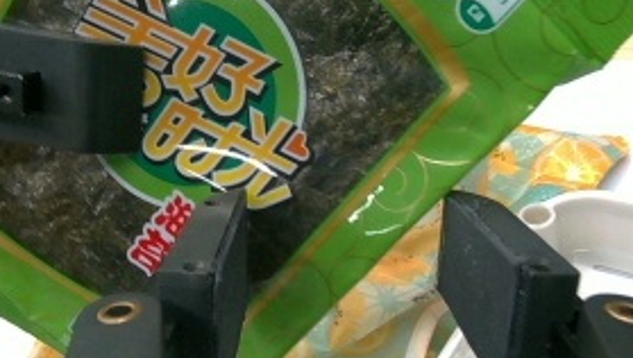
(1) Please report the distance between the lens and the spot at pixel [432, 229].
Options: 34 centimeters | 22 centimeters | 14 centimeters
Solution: 22 centimeters
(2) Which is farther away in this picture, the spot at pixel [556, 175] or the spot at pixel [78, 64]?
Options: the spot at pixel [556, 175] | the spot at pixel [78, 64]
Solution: the spot at pixel [556, 175]
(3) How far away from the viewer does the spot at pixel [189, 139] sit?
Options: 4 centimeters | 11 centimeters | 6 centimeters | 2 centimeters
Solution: 11 centimeters
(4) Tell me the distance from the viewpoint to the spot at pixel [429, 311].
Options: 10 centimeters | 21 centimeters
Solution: 21 centimeters
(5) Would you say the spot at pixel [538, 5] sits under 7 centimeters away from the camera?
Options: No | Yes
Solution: No
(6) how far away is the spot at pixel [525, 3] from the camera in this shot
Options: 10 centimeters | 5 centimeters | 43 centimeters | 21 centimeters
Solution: 10 centimeters
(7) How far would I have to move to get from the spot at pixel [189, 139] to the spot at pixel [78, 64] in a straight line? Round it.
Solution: 3 centimeters
